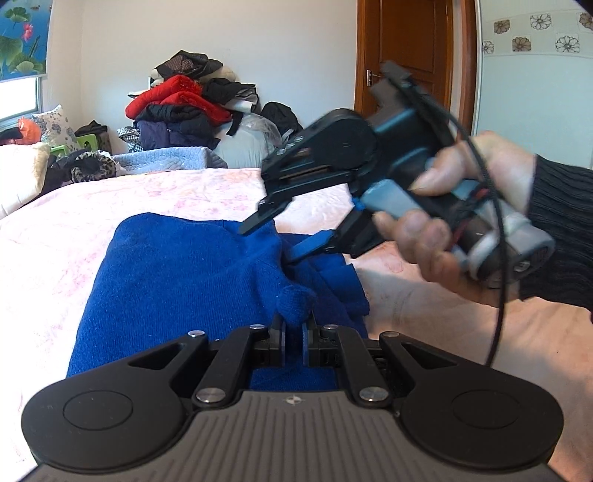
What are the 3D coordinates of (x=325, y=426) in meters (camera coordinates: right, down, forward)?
(0.007, 0.038, 0.050)

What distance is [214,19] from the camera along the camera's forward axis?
5.339 feet

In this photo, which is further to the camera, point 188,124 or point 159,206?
point 188,124

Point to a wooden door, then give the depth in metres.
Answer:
(407, 48), 1.752 metres

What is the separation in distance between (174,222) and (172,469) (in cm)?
29.2

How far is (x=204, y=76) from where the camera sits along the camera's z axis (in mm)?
1530

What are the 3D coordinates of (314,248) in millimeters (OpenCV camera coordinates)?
(18, 2, 245)

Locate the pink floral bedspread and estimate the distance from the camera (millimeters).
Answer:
(67, 237), 329 millimeters

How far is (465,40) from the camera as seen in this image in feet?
2.86

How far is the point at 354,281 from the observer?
0.23 metres

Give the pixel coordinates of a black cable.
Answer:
(504, 272)

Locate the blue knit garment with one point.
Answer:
(178,274)

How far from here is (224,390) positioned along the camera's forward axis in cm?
6.1

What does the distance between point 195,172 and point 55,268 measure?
38.9 centimetres

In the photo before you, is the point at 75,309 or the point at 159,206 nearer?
the point at 75,309

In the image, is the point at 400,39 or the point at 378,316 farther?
the point at 400,39

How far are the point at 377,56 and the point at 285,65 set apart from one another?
2.476 ft

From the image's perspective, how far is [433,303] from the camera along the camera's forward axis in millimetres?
241

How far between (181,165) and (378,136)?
74.7 centimetres

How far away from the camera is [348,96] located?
200.4 cm

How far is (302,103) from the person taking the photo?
2.02 metres
